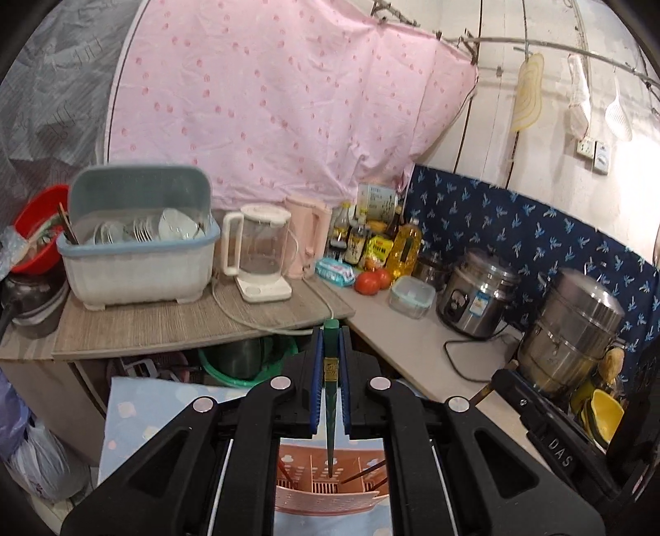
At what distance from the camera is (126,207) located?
0.52 meters

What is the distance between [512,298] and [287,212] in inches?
29.53

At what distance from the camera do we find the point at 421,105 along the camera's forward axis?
0.92 meters

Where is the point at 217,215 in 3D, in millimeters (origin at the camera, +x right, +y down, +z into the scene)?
(-359, -168, 741)

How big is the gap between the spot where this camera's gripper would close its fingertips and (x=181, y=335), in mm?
464

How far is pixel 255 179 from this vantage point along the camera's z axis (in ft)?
2.50

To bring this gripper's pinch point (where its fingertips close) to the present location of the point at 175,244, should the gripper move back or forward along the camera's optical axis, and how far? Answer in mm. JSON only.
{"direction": "forward", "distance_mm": 313}

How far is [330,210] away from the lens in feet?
2.38

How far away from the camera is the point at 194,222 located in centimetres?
59.7

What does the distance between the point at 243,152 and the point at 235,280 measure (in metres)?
0.39

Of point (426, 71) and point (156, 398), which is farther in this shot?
point (426, 71)

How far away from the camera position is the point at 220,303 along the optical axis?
0.59 m

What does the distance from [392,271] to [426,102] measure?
0.79 m

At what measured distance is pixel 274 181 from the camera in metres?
0.82

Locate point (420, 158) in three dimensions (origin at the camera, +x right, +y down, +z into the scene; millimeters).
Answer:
(459, -564, 1165)

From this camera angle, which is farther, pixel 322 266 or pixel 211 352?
pixel 322 266

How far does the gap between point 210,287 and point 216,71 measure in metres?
0.62

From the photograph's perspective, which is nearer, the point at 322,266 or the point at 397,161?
the point at 322,266

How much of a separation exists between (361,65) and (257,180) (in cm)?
62.5

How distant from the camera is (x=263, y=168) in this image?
2.503ft

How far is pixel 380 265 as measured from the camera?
996 mm

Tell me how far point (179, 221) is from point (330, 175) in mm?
582

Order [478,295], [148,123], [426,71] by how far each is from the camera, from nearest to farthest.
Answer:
[148,123]
[478,295]
[426,71]

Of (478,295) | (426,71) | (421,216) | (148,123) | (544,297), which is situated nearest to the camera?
(148,123)

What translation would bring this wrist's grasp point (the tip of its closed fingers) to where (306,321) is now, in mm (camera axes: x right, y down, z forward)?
(-60, 100, 494)

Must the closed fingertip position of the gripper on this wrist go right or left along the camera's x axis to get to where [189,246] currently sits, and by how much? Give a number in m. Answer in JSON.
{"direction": "left", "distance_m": 0.292}

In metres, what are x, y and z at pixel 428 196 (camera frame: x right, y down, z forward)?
(0.472, -0.343, 1.135)
